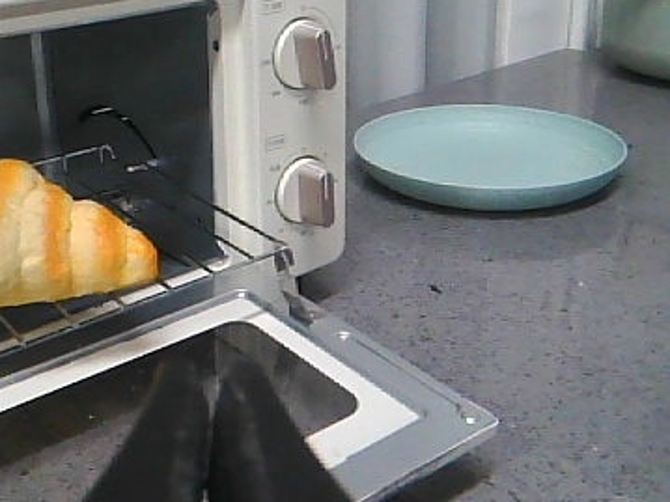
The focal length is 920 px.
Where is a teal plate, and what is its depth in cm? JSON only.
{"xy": [452, 155], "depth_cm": 72.8}
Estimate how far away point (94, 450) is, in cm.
41.5
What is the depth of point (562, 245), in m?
0.579
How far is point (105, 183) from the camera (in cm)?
57.2
